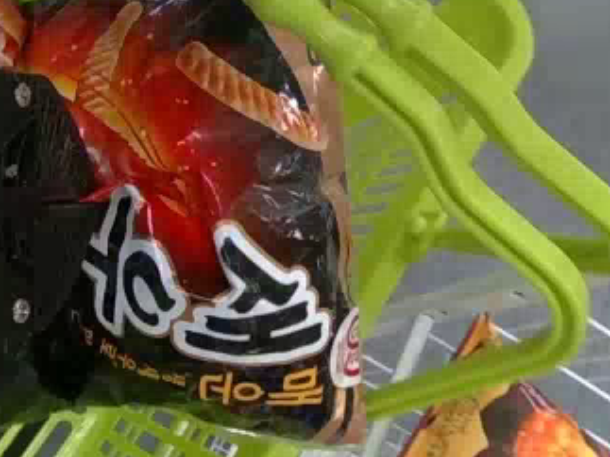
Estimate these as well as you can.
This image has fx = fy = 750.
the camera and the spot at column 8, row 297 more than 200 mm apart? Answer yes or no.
no
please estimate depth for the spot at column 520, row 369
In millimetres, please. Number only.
204
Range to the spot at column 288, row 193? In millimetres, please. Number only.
200
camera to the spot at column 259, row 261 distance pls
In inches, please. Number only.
7.7
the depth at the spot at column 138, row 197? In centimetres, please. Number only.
19.7
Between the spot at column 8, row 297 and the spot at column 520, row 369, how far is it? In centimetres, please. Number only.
13.2
